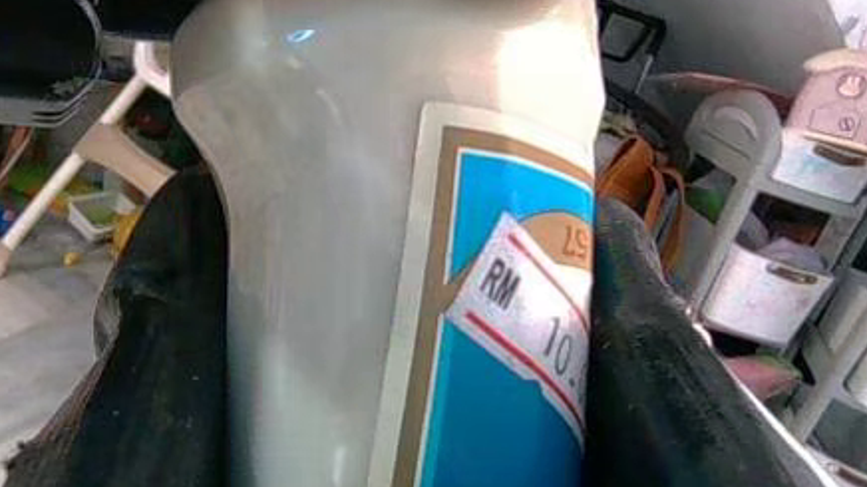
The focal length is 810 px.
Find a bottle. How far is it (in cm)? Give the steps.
Pixel: (390, 114)
Edge pixels: (229, 320), (585, 320)
Apparent size = 585 - 229 = 356 px
Actual size ≈ 3.1 cm
Depth = focal length × actual size / apparent size = 810 × 3.1 / 356 = 7.1 cm
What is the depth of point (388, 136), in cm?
6.7
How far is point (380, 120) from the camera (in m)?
0.067
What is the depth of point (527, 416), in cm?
6.4
